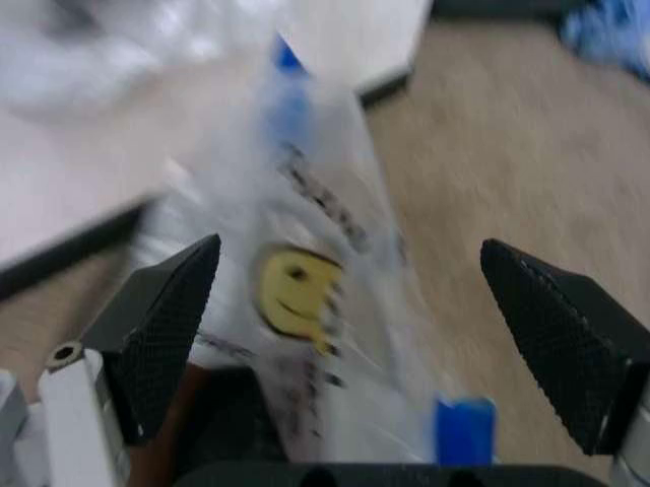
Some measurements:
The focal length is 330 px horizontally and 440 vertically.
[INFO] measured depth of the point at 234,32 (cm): 39.3
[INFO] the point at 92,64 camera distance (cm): 36.5
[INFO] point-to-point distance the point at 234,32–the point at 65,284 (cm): 38.9
